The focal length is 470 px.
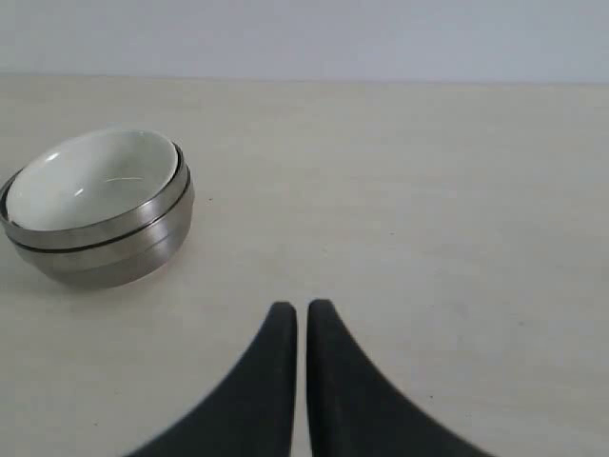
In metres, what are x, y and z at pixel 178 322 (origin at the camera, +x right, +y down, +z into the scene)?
(-0.091, 0.082, 0.342)

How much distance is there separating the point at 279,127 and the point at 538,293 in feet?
1.159

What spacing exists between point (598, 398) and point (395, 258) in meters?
0.158

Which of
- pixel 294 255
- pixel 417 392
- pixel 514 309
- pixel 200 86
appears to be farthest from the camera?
pixel 200 86

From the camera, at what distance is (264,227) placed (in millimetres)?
424

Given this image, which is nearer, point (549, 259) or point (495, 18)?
point (549, 259)

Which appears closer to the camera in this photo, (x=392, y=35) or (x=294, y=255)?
(x=294, y=255)

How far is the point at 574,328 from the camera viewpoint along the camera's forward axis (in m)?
0.310

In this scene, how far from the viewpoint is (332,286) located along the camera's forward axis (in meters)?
0.358

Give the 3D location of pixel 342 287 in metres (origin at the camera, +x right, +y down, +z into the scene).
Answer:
(0.030, 0.059, 0.356)

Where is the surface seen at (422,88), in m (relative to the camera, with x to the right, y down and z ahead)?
(0.161, -0.164, 0.638)

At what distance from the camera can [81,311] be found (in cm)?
35.8

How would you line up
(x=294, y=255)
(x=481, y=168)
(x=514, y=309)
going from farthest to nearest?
1. (x=481, y=168)
2. (x=294, y=255)
3. (x=514, y=309)

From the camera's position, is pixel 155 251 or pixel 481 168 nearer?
pixel 155 251

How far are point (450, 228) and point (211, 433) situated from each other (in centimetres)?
36.3

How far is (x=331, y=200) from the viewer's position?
1.469 feet

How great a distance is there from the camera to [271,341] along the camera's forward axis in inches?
3.66

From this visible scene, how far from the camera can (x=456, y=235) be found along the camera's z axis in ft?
1.288

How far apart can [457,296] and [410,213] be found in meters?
0.101

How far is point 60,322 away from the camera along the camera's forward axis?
35.2 cm

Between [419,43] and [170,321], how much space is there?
0.475 meters

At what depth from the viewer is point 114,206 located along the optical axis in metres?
0.403

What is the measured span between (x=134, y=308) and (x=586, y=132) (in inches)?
19.08
